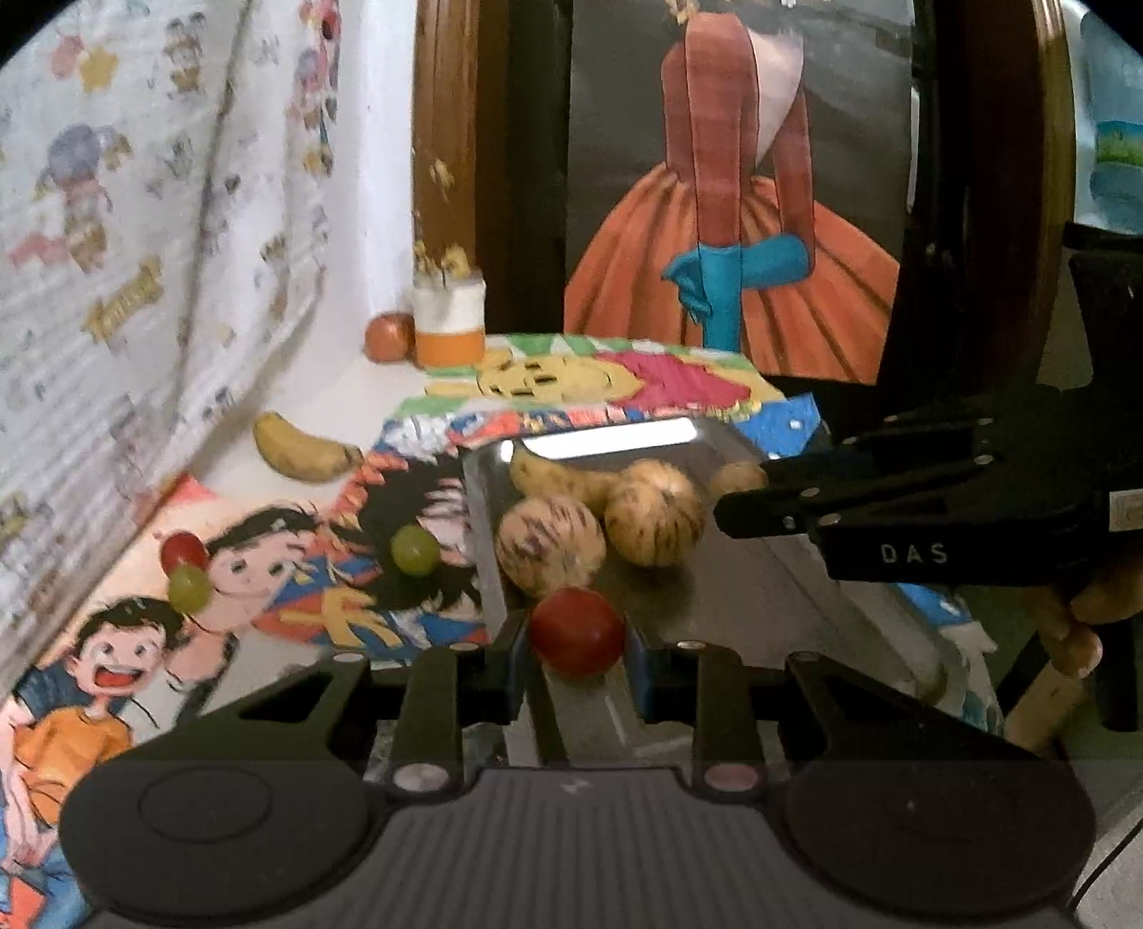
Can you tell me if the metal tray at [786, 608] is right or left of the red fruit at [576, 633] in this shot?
right
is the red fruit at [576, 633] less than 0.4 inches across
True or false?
false
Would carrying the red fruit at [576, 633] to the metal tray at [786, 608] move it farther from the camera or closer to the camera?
farther
